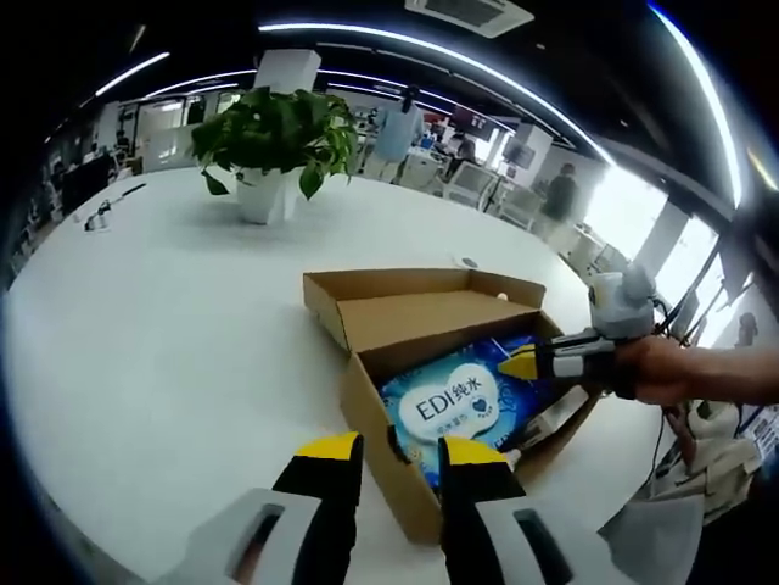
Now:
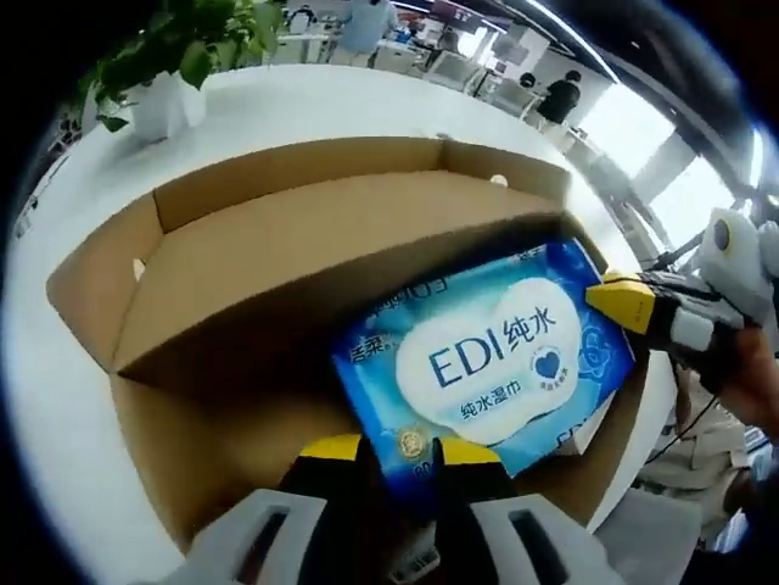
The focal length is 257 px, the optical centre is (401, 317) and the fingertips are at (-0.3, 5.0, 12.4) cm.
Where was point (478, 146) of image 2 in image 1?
[491, 274]
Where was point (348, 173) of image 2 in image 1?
[413, 291]
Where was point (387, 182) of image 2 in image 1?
[432, 298]
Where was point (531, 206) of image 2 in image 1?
[520, 311]
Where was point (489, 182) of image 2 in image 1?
[496, 298]
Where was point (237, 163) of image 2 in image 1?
[338, 276]
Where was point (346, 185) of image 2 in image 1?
[406, 300]
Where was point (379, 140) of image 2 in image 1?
[429, 271]
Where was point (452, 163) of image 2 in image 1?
[474, 286]
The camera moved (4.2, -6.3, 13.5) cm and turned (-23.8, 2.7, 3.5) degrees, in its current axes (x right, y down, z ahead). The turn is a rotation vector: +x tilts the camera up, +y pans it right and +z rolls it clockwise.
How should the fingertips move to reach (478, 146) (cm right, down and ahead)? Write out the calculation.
In image 1: (491, 274)
Lens distortion: too large to triangulate
Depth by eye ≈ 21.7 cm
Right of the camera ≈ 8.2 cm
Down from the camera ≈ -17.9 cm
Offset = (right, down, depth) - fingertips = (8.2, -17.9, 21.7) - (-0.3, 5.0, 12.4) = (8.5, -22.9, 9.3) cm
Between the fingers? no
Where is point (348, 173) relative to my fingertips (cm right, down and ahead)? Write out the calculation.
In image 1: (413, 291)
Lens distortion: too large to triangulate
Depth by eye ≈ 20.2 cm
Right of the camera ≈ -4.7 cm
Down from the camera ≈ -13.0 cm
Offset = (right, down, depth) - fingertips = (-4.7, -13.0, 20.2) - (-0.3, 5.0, 12.4) = (-4.4, -18.0, 7.8) cm
Between the fingers? no
